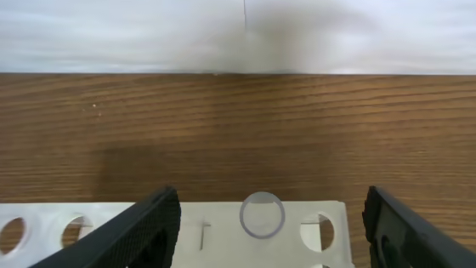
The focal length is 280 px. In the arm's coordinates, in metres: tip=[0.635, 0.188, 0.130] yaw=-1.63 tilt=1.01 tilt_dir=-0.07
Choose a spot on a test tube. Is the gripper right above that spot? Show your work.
Test tube: pixel (262, 215)
Going straight down, the gripper lands at: (269, 224)
Error right in the picture ≈ -0.004 m
Error up in the picture ≈ 0.005 m
Picture right, in the arm's axes = (cos(yaw), sin(yaw)) = (cos(-1.63), sin(-1.63)) = (-0.059, -0.998)
Picture up, in the arm's axes = (-sin(yaw), cos(yaw)) = (0.998, -0.059)
Move = error right × picture right + error up × picture up = -0.004 × (-0.059, -0.998) + 0.005 × (0.998, -0.059) = (0.005, 0.004) m
New position = tip + move = (0.635, 0.188) + (0.005, 0.004) = (0.640, 0.192) m
Distance to move = √(0.005² + 0.004²) = 0.006 m
Lined up (within 0.02 m)? 0.006 < 0.02, so yes
